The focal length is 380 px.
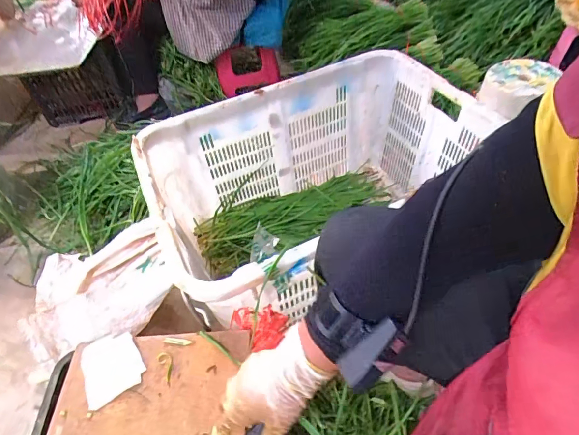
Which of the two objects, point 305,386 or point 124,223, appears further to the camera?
point 124,223

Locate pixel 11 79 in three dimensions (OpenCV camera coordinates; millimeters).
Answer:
(-1072, -530, 1472)

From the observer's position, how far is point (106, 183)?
116.7cm

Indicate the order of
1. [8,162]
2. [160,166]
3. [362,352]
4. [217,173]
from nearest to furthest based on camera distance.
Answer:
[362,352]
[160,166]
[217,173]
[8,162]

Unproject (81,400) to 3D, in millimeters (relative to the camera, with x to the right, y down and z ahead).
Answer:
(-296, 260, 543)

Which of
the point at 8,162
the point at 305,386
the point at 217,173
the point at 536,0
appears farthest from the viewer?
the point at 8,162

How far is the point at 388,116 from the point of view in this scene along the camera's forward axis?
1.073m

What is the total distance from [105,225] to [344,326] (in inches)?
39.88

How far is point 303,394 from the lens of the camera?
0.401 m

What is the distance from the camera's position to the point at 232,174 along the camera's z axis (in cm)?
102.6

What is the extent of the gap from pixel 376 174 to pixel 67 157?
1121 millimetres

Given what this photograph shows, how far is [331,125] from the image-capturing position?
1054mm

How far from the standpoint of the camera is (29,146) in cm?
160.8

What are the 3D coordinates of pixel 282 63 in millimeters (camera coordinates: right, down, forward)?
(-33, -712, 1764)

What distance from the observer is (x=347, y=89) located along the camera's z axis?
991 millimetres

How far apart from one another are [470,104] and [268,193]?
0.567 metres

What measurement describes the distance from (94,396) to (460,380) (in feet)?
1.589

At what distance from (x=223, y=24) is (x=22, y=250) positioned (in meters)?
1.049

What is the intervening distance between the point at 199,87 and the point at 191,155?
2.613ft

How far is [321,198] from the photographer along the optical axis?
107.5 cm

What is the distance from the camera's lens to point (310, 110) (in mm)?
986

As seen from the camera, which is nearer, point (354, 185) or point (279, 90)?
point (279, 90)
